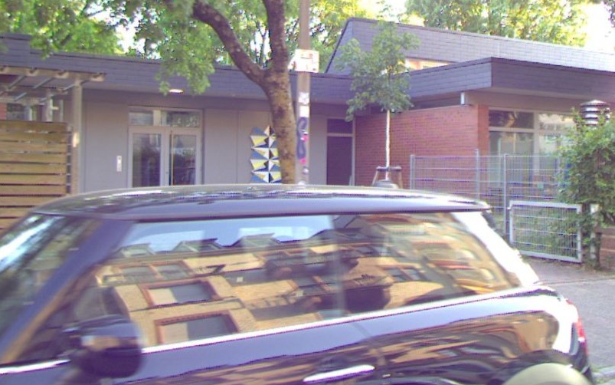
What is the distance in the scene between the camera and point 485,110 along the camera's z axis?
2126cm

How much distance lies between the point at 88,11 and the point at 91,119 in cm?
948

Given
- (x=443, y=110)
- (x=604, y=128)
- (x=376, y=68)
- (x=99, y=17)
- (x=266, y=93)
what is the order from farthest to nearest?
(x=443, y=110)
(x=376, y=68)
(x=604, y=128)
(x=99, y=17)
(x=266, y=93)

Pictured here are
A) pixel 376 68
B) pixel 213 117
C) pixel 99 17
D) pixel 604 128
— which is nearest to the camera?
pixel 99 17

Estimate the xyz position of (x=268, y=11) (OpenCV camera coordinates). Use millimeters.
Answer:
(-476, -2129, 9127)

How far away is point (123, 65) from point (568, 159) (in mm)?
11350

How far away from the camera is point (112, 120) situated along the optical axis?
19.7m

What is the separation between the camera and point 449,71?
1884 cm

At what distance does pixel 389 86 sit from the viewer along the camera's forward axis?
1746 centimetres

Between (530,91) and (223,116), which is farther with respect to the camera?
(223,116)

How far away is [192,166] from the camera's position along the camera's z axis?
68.7ft

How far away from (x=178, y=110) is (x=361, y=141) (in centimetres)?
572

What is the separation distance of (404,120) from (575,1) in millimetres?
48458

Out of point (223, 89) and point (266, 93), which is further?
point (223, 89)

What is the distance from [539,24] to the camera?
62295mm

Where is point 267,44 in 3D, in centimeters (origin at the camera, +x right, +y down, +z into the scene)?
(-48, -174, 916)

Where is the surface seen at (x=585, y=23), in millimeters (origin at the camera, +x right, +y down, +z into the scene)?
(25030, -14612, 66704)

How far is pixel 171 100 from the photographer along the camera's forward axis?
67.7 ft

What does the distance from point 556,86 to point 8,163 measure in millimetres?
14278

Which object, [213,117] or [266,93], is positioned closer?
[266,93]

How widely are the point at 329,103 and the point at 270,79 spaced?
13.8 metres

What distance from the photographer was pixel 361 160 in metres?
23.0

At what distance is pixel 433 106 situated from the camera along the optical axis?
20.0 metres
